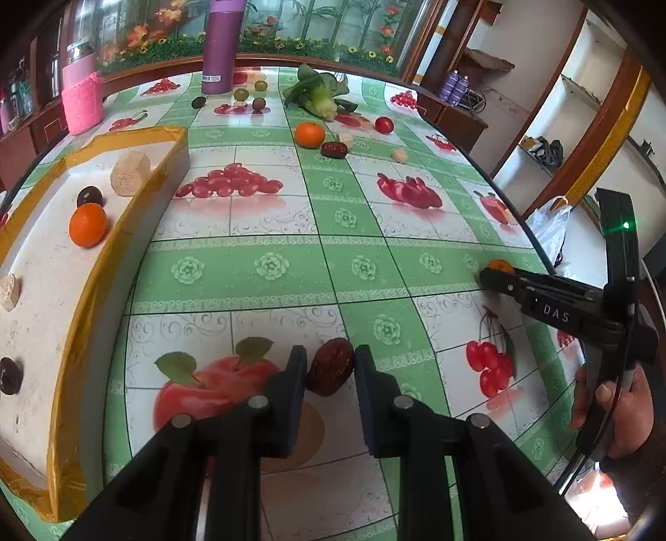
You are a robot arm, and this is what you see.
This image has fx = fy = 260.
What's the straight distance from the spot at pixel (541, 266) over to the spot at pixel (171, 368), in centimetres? About 44.5 cm apart.
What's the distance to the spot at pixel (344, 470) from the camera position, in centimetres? Roughly 11.1 cm from the viewpoint.
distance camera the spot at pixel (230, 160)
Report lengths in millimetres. Somewhere near 222 mm.
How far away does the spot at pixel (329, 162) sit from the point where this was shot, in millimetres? 259 mm from the camera.
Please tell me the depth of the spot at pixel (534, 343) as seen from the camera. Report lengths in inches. The spot at pixel (534, 343) sits about 7.8 in away.
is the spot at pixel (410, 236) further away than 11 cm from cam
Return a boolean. True
